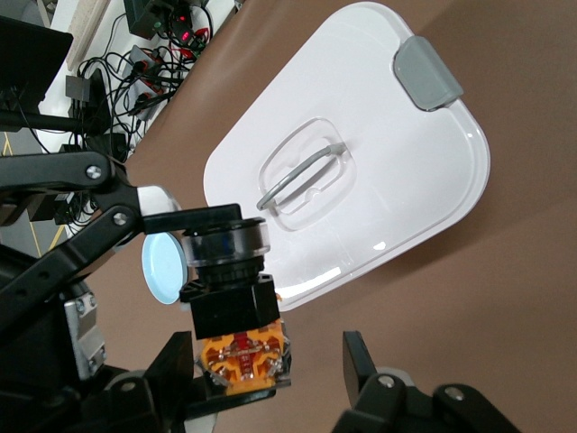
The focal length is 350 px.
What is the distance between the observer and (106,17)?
0.92 meters

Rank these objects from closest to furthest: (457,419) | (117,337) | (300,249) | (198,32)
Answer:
1. (457,419)
2. (300,249)
3. (198,32)
4. (117,337)

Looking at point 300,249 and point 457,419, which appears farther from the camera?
point 300,249

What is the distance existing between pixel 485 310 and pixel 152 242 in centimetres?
71.4

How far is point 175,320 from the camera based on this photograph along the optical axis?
84.6 centimetres

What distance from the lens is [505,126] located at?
0.39 metres

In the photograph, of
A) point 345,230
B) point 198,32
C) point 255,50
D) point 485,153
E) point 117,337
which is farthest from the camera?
point 117,337

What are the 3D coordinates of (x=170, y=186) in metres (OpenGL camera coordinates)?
(-0.275, 0.073, -0.799)

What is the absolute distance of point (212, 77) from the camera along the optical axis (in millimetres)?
676

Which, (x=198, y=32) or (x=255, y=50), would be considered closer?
(x=255, y=50)

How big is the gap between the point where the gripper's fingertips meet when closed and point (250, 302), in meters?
0.03

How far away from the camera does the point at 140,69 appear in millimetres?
784

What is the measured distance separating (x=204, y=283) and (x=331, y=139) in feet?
0.79

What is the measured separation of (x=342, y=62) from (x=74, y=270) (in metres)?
0.29

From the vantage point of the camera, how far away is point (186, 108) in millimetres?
738

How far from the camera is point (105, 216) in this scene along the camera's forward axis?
0.16m

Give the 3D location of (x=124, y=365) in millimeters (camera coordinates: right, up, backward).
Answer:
(-502, -448, -1048)

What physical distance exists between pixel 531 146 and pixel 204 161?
554 millimetres

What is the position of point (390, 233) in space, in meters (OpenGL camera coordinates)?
(0.093, -0.014, -0.324)

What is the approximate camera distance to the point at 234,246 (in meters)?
0.15

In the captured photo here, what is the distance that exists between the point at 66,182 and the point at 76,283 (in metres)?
0.05

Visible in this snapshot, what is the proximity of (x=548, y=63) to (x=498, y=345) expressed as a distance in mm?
317

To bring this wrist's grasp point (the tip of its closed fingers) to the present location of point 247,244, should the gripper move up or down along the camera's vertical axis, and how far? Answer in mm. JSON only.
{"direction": "up", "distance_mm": 48}

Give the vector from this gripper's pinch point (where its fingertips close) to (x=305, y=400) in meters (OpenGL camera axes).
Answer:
(0.036, -0.262, -0.446)

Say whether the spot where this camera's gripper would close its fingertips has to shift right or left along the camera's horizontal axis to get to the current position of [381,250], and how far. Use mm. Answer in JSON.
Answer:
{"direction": "right", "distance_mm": 97}

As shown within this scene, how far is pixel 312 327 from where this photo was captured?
58.2cm

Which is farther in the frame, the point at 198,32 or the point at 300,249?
the point at 198,32
